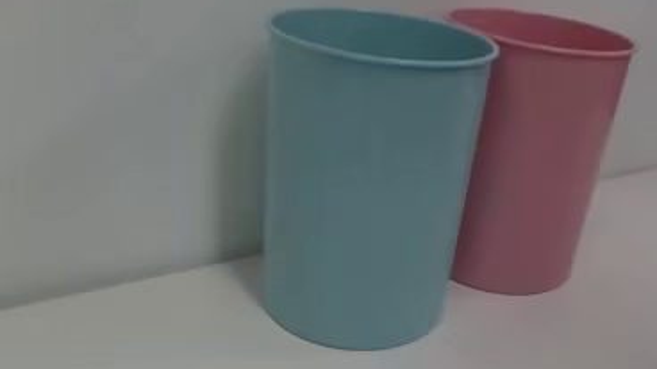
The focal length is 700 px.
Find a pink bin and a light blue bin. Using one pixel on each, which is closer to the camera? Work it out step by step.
Pink bin: pixel (545, 155), depth ≈ 56.0 cm
Light blue bin: pixel (366, 180), depth ≈ 45.4 cm
Comparison: 45.4 < 56.0
Answer: light blue bin
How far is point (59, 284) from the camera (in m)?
0.52
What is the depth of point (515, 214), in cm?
58.1
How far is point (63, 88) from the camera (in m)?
0.47
